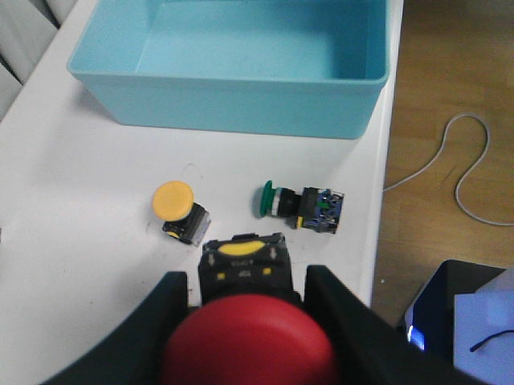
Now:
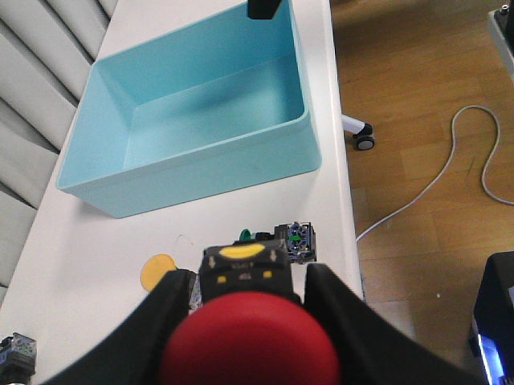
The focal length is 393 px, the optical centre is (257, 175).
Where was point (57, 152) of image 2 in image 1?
[56, 26]
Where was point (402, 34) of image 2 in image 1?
[429, 20]
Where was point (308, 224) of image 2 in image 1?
[341, 195]
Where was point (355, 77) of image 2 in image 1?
hidden
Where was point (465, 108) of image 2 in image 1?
[464, 115]
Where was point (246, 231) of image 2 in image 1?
[270, 183]
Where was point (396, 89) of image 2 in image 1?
[405, 74]
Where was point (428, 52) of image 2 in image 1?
[447, 47]
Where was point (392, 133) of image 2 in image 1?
hidden
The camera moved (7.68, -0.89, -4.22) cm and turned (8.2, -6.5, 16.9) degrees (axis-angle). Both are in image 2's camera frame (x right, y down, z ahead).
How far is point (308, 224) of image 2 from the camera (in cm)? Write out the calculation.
In image 1: (341, 195)
Lens distortion: small
Without the rotation = (341, 195) rotated by (-8.2, 6.5, -16.9) degrees = (401, 220)
Parallax in x = 401 - 308 = 93 px
Pixels from centre = 401 - 257 = 144 px
Depth = (focal length * move right - pixels from centre * move ahead) / parallax = (393 * 7.68 - 144 * (-4.22)) / 93 = (3018.24 - (-607.68)) / 93 = 3625.92 / 93 = 39.0 cm
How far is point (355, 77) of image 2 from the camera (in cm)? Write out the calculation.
In image 1: hidden, so can't triangulate
Depth ≈ 145.7 cm
